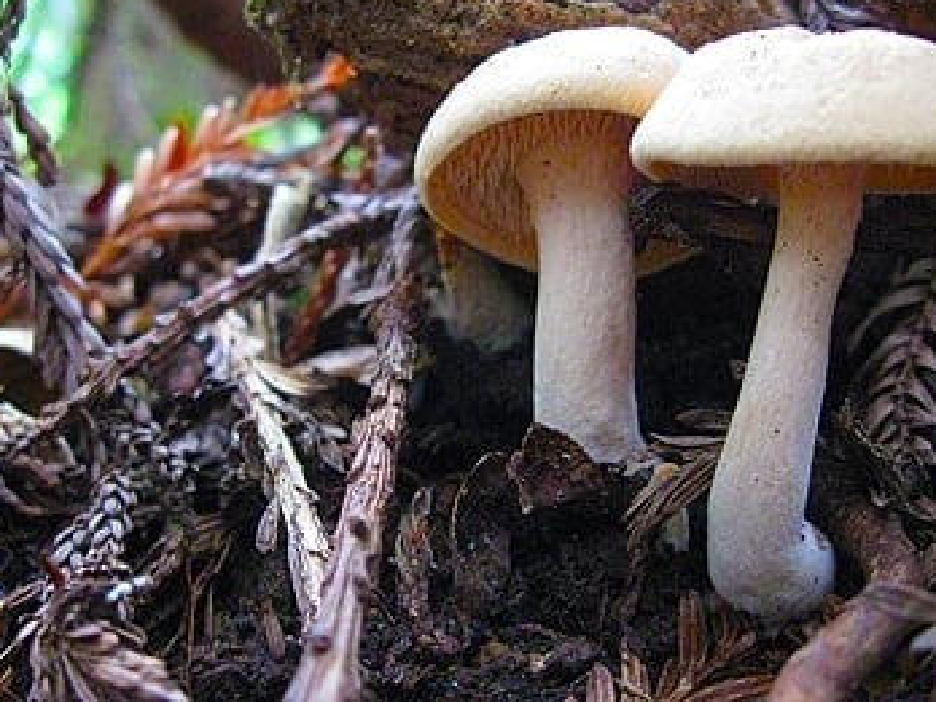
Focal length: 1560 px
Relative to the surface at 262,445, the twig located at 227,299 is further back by four centimetres.
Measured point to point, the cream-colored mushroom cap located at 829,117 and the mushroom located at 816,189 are two centimetres apart.
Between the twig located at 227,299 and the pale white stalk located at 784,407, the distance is ten centimetres.
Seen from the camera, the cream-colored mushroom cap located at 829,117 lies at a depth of eighteen centimetres.
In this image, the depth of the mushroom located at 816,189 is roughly twenty centimetres.
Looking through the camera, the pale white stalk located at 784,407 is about twenty centimetres away.
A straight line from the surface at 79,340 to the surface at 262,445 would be four centimetres long.
